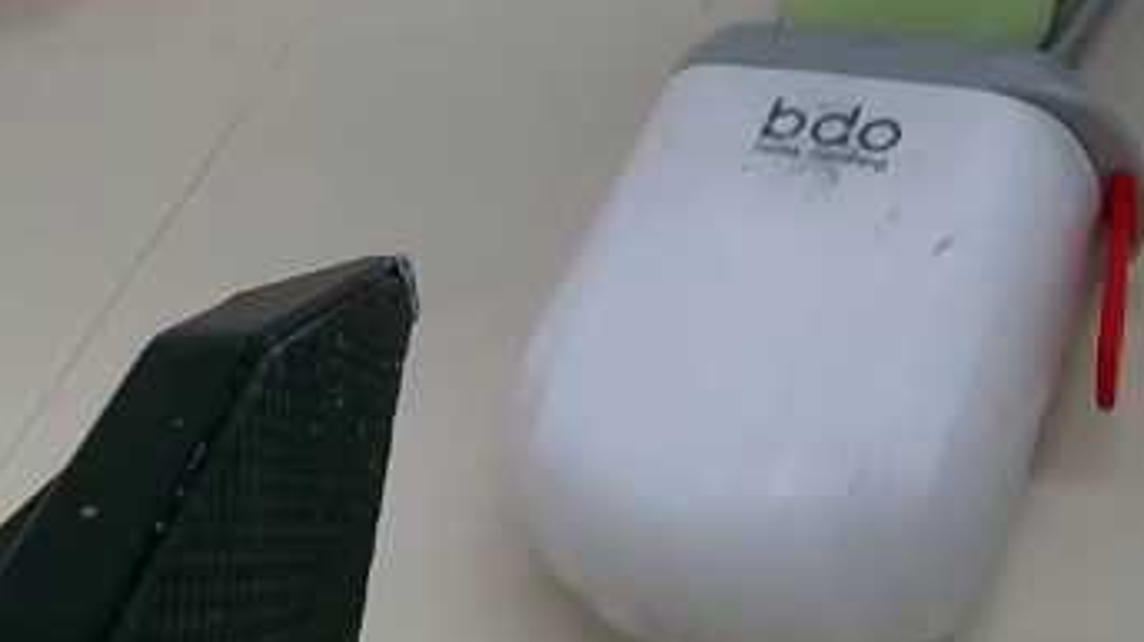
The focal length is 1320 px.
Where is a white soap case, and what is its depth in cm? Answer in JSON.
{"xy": [789, 377], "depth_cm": 15.4}
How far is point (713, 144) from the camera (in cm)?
18.1
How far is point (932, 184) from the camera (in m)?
0.167
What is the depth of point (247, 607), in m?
0.071
